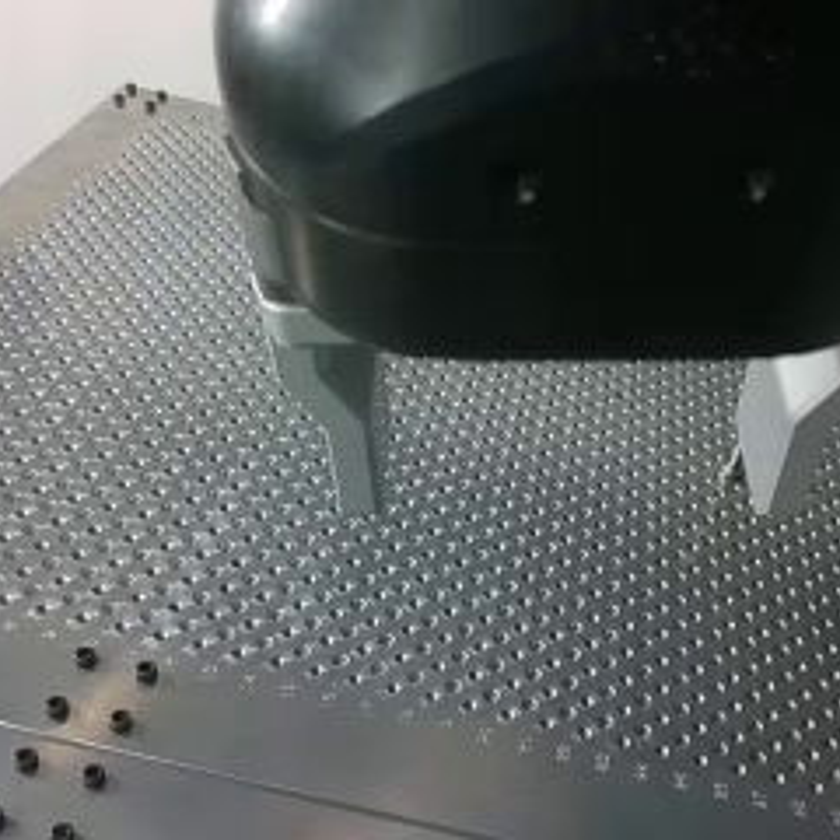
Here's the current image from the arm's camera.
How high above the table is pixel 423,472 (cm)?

It's 0.0 cm up.

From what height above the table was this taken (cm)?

It's 42.9 cm up.

